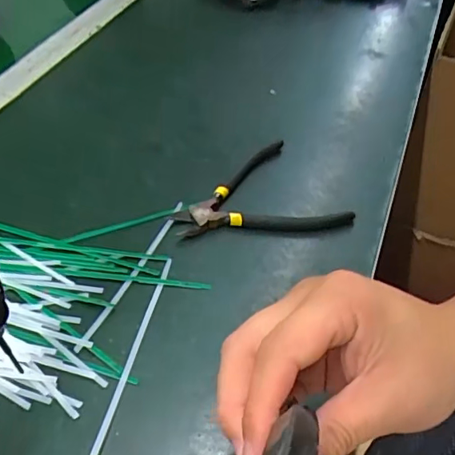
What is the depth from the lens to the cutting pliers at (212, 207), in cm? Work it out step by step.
Opposite edges: (173, 221), (355, 214)
Real span parallel to the image plane ~ 16.0 cm
Span in the image = sqrt((355 - 173)**2 + (221 - 214)**2) = 182 px
Focal length ~ 520 px
Distance from the camera = focal length * real span / span in the image = 520 * 16.0 / 182 = 45.7 cm
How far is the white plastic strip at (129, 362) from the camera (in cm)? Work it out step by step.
Opposite edges: (170, 259), (92, 454)
Real span parallel to the image plane ~ 14.5 cm
Span in the image = sqrt((170 - 92)**2 + (454 - 259)**2) = 210 px
Distance from the camera = focal length * real span / span in the image = 520 * 14.5 / 210 = 35.9 cm
